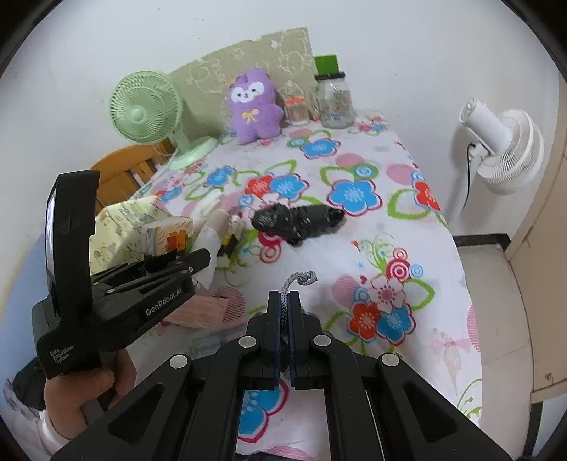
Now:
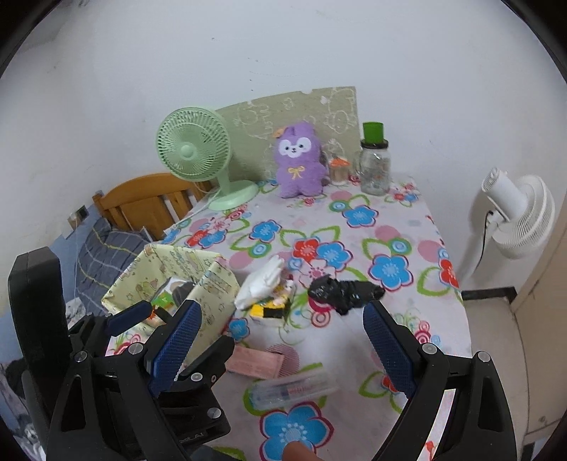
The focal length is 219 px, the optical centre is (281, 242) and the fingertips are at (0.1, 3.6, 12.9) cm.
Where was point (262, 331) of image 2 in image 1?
[207, 275]
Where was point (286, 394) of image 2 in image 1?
[224, 343]
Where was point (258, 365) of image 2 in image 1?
[201, 312]
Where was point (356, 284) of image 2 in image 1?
[308, 209]
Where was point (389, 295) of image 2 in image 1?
[353, 220]
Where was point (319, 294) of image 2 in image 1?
[264, 222]
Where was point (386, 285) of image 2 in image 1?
[348, 210]
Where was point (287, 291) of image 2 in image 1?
[231, 227]
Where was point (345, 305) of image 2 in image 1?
[296, 233]
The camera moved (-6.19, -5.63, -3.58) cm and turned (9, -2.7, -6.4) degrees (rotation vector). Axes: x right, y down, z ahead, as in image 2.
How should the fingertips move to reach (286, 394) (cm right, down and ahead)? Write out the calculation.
In image 1: (224, 343)
Lens distortion: too large to triangulate
Estimated depth ≈ 22.3 cm
Right of the camera ≈ 0.5 cm
Down from the camera ≈ 18.8 cm
From the fingertips = (right, down, depth) - fingertips = (0.5, 18.8, 22.3) - (0.1, 3.6, 12.9) = (0.4, 15.2, 9.4) cm
Between the fingers? no
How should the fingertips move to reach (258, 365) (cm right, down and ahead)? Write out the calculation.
In image 1: (201, 312)
Lens distortion: too large to triangulate
Estimated depth ≈ 25.6 cm
Right of the camera ≈ -3.0 cm
Down from the camera ≈ 16.1 cm
From the fingertips = (right, down, depth) - fingertips = (-3.0, 16.1, 25.6) - (0.1, 3.6, 12.9) = (-3.1, 12.5, 12.7) cm
Between the fingers? no
